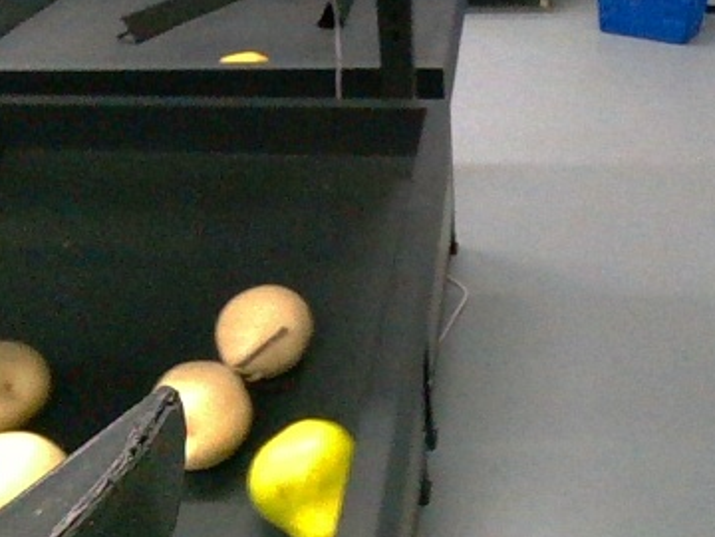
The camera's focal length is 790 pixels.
depth excess of pixel column 241, row 430 over pixel column 292, row 520: 0.08 meters.
viewer distance to pixel column 259, row 396: 0.66 meters.
distance from camera to pixel column 106, row 522: 0.08 meters.
depth at pixel column 58, row 412: 0.67 meters.
